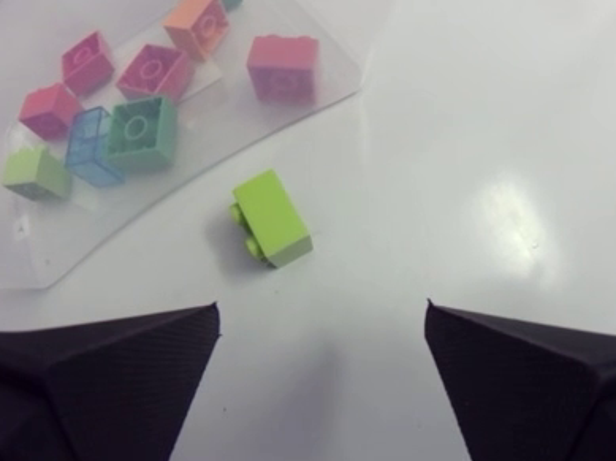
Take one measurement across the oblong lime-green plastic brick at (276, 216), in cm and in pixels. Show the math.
True size ~ 2.1 cm
Endpoints: (248, 233), (294, 206)
Apparent size = sqrt((294 - 248)**2 + (233 - 206)**2) = 53 px
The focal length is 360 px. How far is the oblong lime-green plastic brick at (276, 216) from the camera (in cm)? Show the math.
Depth = focal length * true size / apparent size = 360 * 2.1 / 53 = 14.3 cm
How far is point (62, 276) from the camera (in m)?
0.163
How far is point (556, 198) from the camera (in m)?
0.167
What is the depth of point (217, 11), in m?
0.182
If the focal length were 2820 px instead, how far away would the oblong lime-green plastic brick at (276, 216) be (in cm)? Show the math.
Depth = focal length * true size / apparent size = 2820 * 2.1 / 53 = 111.7 cm
